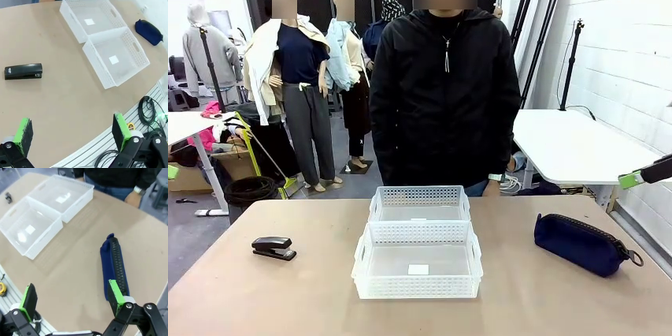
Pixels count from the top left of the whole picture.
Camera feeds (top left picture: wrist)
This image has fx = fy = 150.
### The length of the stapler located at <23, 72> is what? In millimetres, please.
114 mm.

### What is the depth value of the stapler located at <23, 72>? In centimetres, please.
43.1 cm.

